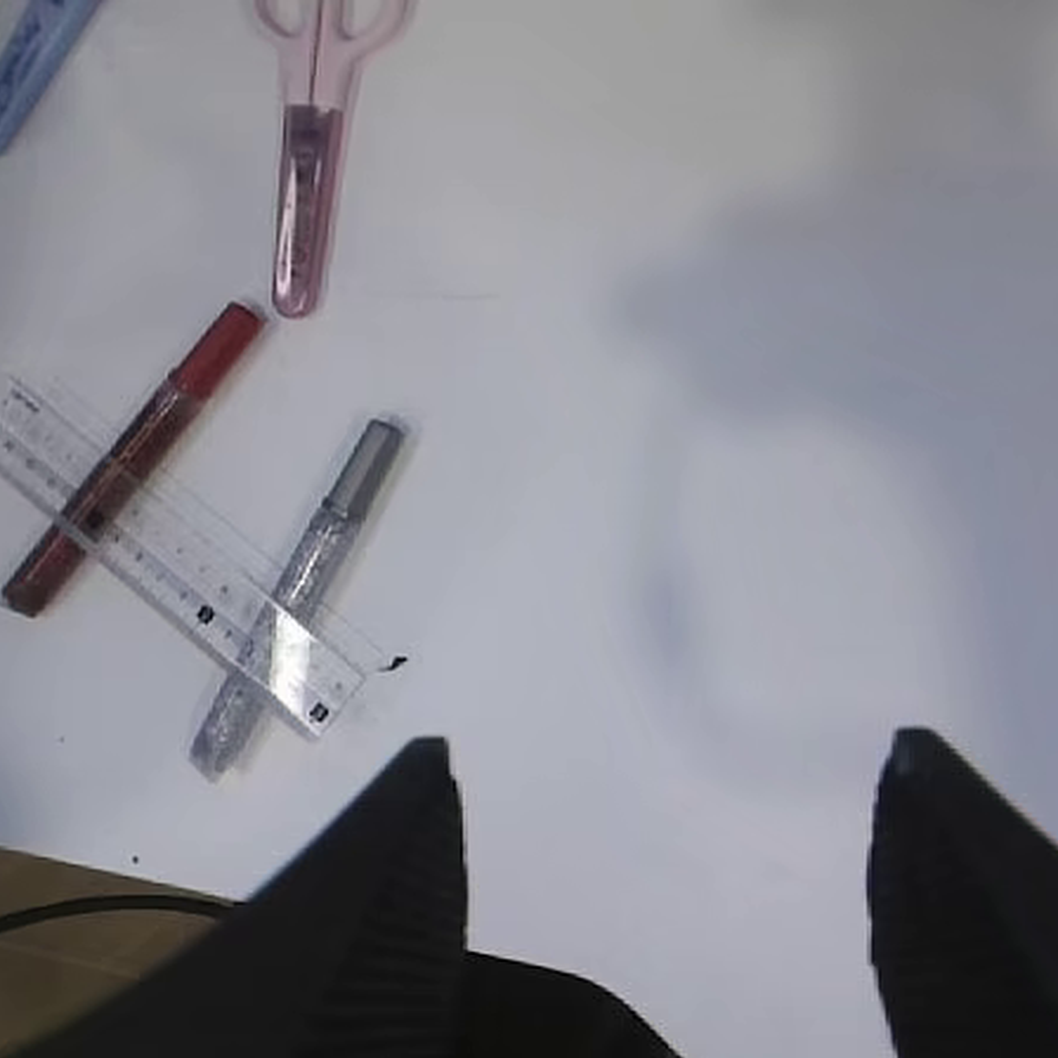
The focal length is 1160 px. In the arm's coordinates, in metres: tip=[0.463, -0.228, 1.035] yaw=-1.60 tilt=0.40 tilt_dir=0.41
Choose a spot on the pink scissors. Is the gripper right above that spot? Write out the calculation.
Pink scissors: at (324, 53)
Spot straight below the gripper: (785, 553)
Offset right in the image ≈ -0.152 m
Offset up in the image ≈ 0.163 m
Image right, in the arm's axes = (cos(yaw), sin(yaw)) = (cos(-1.60), sin(-1.60)) = (-0.029, -1.000)
Image up, in the arm's axes = (-sin(yaw), cos(yaw)) = (1.000, -0.029)
Move = offset right · image right + offset up · image up = -0.152 · (-0.029, -1.000) + 0.163 · (1.000, -0.029) = (0.167, 0.147) m
Goal = tip + move = (0.463, -0.228) + (0.167, 0.147) = (0.630, -0.081) m
Distance to move = √(0.167² + 0.147²) = 0.222 m
Lined up (within 0.02 m)? 0.222 ≥ 0.02, so no
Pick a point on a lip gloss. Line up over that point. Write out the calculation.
Lip gloss: at (161, 423)
Spot straight below the gripper: (785, 553)
Offset right in the image ≈ -0.206 m
Offset up in the image ≈ 0.041 m
Image right, in the arm's axes = (cos(yaw), sin(yaw)) = (cos(-1.60), sin(-1.60)) = (-0.029, -1.000)
Image up, in the arm's axes = (-sin(yaw), cos(yaw)) = (1.000, -0.029)
Move = offset right · image right + offset up · image up = -0.206 · (-0.029, -1.000) + 0.041 · (1.000, -0.029) = (0.047, 0.205) m
Goal = tip + move = (0.463, -0.228) + (0.047, 0.205) = (0.510, -0.023) m
Distance to move = √(0.047² + 0.205²) = 0.210 m
Lined up to begin with (within 0.02 m)? 0.210 ≥ 0.02, so no
